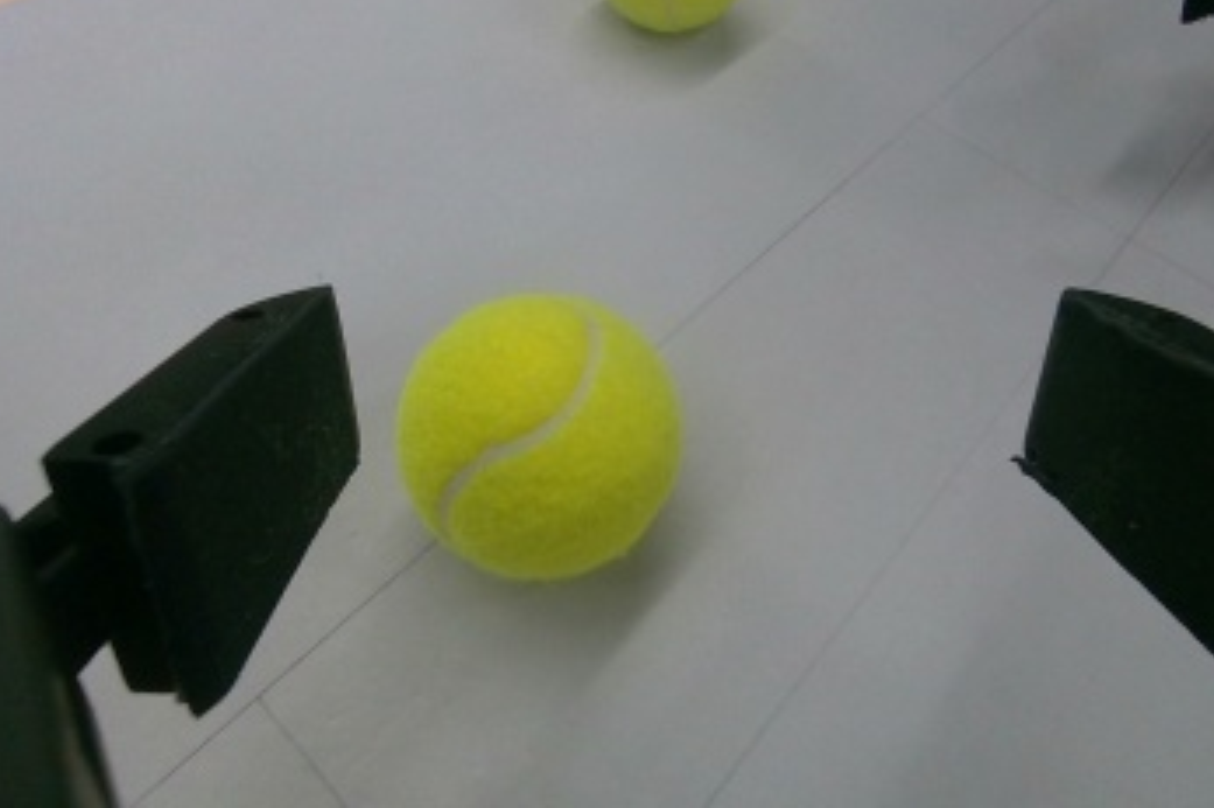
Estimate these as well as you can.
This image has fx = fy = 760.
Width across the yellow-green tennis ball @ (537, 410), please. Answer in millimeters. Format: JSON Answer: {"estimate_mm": 62}
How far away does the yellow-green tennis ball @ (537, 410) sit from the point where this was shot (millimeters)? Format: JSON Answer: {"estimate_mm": 152}
